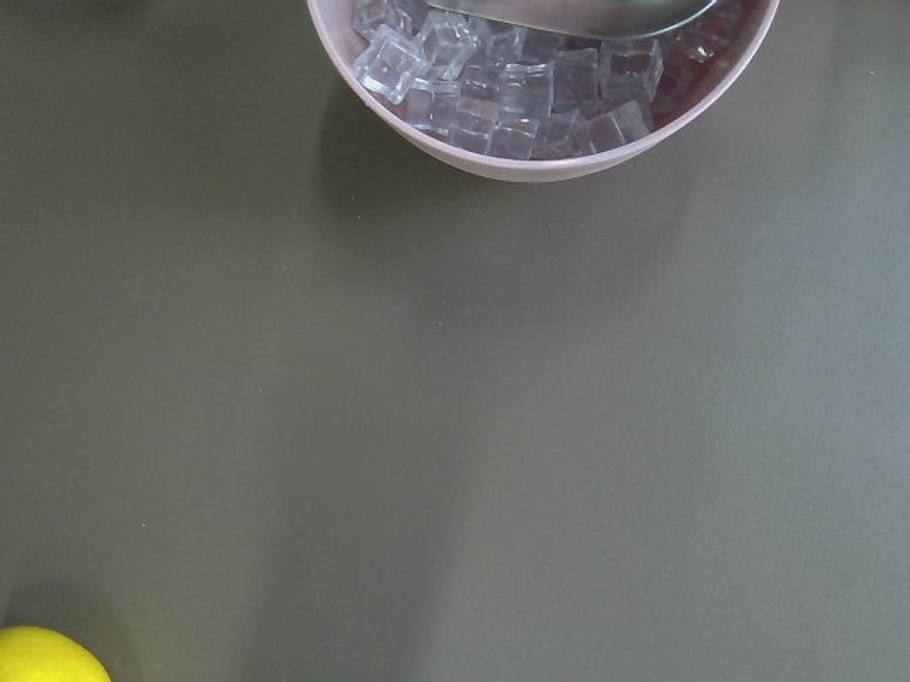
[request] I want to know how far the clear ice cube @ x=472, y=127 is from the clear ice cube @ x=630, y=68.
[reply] around 7.5 centimeters
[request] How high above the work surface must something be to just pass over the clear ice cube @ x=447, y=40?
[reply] around 6.3 centimeters
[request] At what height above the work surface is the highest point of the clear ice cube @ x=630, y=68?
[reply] around 7.2 centimeters
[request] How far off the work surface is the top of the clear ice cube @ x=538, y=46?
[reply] around 6.2 centimeters
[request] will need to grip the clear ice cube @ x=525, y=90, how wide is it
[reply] around 2.4 centimeters
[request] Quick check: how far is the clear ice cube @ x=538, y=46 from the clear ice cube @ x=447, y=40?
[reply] around 4.2 centimeters
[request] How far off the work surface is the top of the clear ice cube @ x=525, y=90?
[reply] around 5.8 centimeters
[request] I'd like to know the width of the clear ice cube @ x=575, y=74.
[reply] around 2.0 centimeters
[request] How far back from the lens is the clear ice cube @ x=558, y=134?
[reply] around 30.0 centimeters
